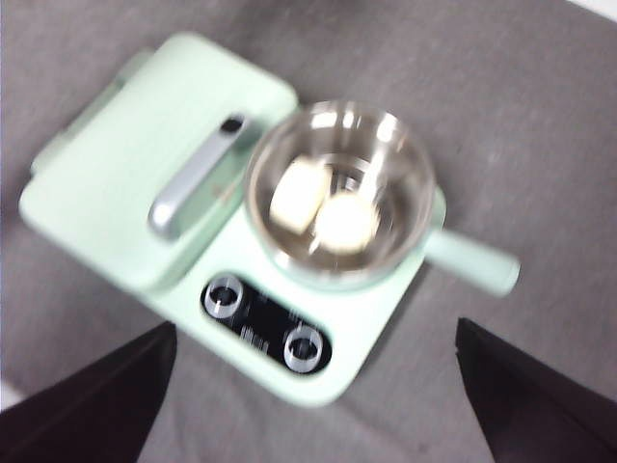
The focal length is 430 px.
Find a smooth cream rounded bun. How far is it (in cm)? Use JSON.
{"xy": [348, 217], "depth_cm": 36.2}
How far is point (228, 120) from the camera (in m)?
0.383
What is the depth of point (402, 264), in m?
0.417
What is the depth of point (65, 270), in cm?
46.9
